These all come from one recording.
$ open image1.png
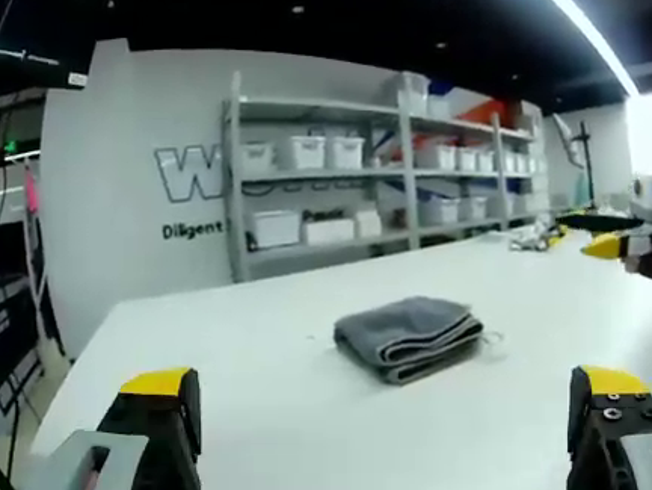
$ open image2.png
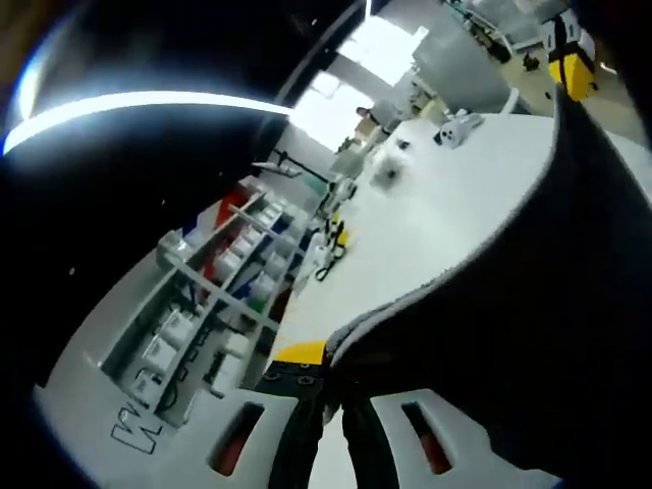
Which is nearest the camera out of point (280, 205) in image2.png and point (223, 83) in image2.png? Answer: Point (223, 83) in image2.png.
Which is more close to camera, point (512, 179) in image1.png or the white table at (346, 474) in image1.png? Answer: The white table at (346, 474) in image1.png.
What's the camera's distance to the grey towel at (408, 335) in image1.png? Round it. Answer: Approx. 40 cm.
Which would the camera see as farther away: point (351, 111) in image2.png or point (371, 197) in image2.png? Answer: Point (351, 111) in image2.png.
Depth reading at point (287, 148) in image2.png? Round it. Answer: Approx. 528 cm.
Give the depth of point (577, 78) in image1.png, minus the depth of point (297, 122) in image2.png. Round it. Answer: -164 cm.
